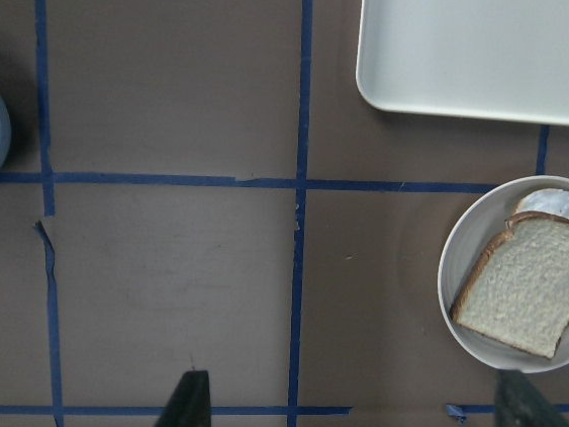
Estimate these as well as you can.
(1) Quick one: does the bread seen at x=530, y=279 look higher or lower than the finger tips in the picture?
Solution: In the picture, the bread seen at x=530, y=279 appears higher than the finger tips.
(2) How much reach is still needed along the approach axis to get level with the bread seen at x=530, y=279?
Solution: 29 centimetres more.
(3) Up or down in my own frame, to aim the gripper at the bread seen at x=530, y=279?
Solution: It's down.
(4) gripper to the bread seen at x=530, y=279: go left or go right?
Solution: Going by the photo, right.
